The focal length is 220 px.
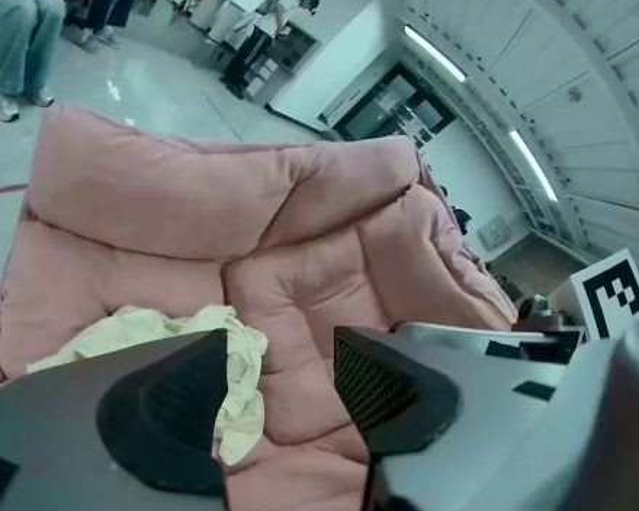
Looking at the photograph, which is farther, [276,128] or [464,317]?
[276,128]

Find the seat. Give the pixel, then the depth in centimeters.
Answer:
(323, 273), 42.5 centimeters

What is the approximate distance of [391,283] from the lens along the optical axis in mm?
413

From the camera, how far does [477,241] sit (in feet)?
13.420

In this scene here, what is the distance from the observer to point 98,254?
226 millimetres

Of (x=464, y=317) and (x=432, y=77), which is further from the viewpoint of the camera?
(x=432, y=77)

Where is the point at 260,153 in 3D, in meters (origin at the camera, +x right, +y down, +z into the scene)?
(-0.100, -0.179, 0.345)

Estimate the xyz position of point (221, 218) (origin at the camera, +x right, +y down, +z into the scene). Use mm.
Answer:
(-157, -58, 325)

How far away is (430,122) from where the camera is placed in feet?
12.305

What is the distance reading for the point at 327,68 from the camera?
2663 millimetres

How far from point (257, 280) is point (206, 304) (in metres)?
0.103

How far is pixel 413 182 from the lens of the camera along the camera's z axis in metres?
0.455

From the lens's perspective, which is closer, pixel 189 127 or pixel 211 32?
pixel 189 127

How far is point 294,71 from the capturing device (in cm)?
241.4

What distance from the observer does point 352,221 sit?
45.1 centimetres

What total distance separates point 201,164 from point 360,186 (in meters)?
0.296

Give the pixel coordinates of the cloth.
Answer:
(244,370)

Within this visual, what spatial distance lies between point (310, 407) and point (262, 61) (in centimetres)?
348.3

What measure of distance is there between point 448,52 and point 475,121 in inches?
57.64
